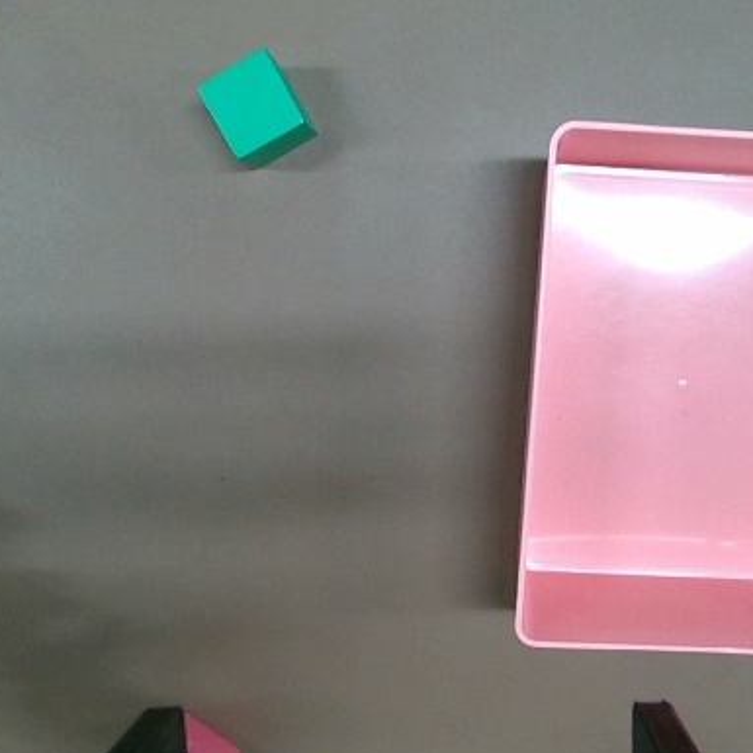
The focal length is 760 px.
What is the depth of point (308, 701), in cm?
61.5
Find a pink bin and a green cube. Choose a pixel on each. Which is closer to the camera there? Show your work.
Pink bin: pixel (744, 284), depth: about 53.6 cm
Green cube: pixel (253, 104), depth: about 45.3 cm
Compare the depths: 45.3 < 53.6
Closer: green cube
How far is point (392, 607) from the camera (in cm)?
59.4
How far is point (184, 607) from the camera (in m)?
0.593
